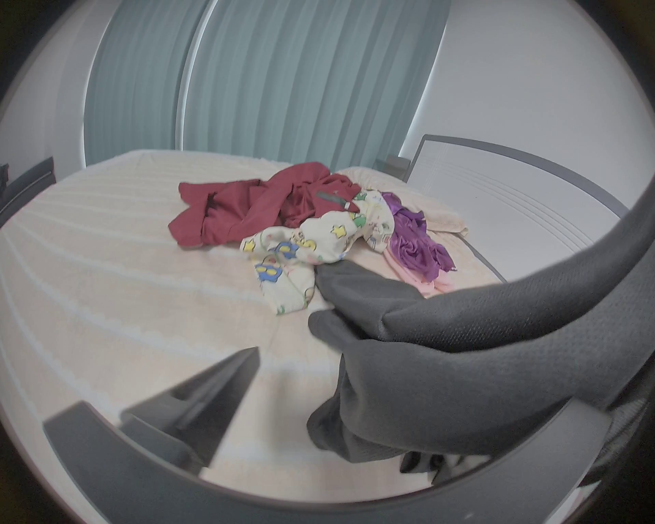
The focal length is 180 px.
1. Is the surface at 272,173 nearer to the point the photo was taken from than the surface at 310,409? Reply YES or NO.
NO
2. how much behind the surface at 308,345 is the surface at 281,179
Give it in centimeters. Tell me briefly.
21.0 centimeters more distance.
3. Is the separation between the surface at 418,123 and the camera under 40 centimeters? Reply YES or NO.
NO
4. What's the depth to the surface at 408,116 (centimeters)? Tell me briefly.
109.0 centimeters or so.
